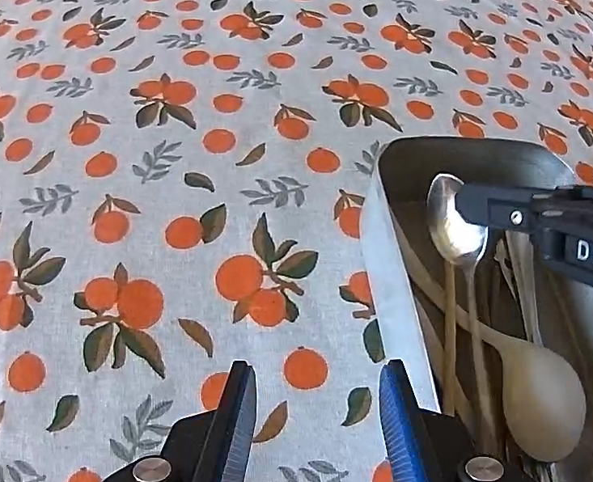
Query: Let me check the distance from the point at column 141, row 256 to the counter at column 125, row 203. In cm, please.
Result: Roughly 4 centimeters.
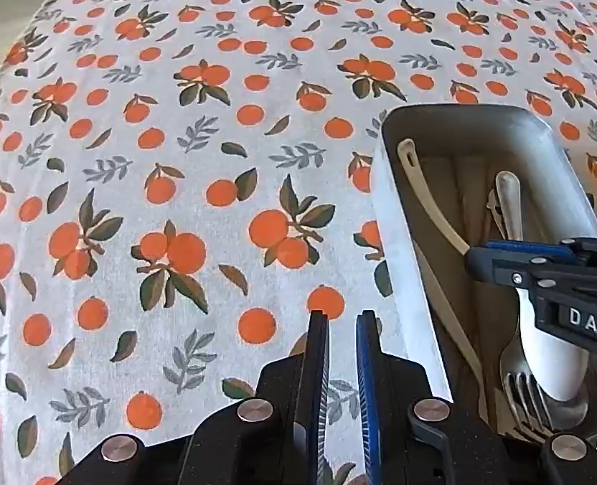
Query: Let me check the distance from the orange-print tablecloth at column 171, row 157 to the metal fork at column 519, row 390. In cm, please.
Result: Roughly 27 centimeters.
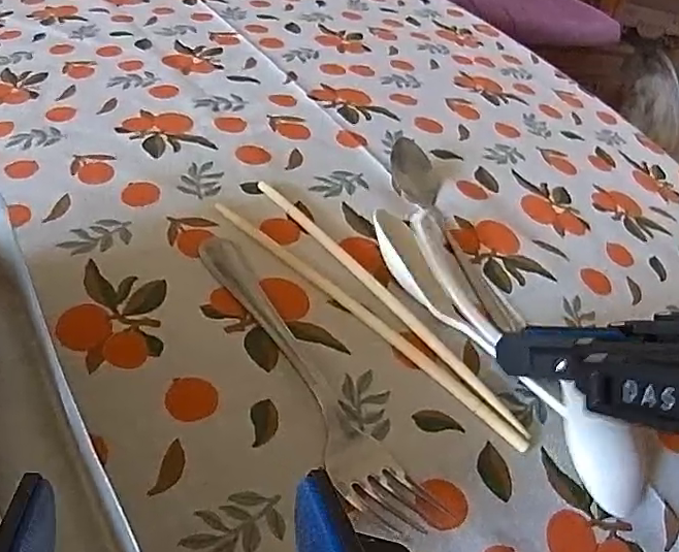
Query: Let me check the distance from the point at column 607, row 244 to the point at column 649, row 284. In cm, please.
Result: Roughly 4 centimeters.
